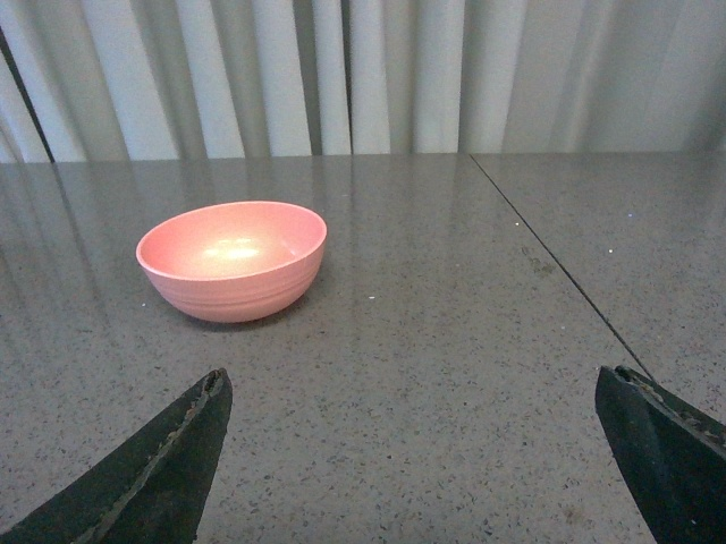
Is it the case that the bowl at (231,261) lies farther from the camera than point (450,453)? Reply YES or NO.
YES.
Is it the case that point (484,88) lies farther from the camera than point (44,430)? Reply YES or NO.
YES.
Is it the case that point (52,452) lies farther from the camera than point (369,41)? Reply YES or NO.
NO.
